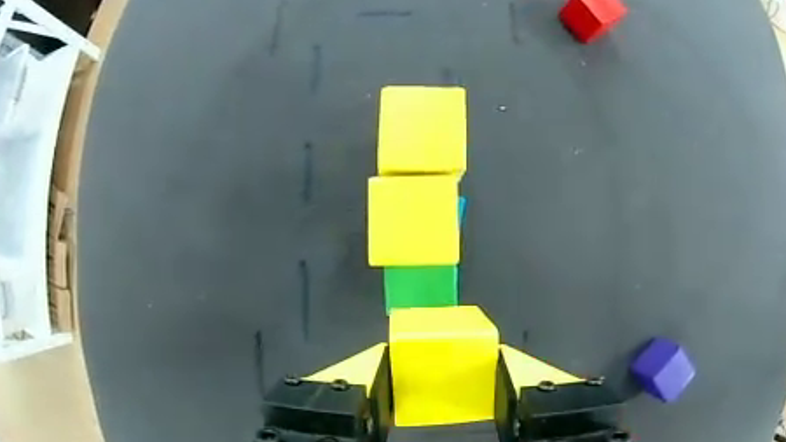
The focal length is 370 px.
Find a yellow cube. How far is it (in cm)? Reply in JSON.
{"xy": [421, 119], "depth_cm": 12.5}
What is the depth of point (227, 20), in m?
0.211
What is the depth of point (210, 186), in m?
0.202
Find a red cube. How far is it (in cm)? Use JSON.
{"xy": [592, 9], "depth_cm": 19.9}
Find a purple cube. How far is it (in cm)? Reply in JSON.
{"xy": [662, 367], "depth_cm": 18.6}
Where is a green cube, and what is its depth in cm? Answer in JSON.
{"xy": [411, 285], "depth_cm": 14.8}
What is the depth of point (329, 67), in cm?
21.4
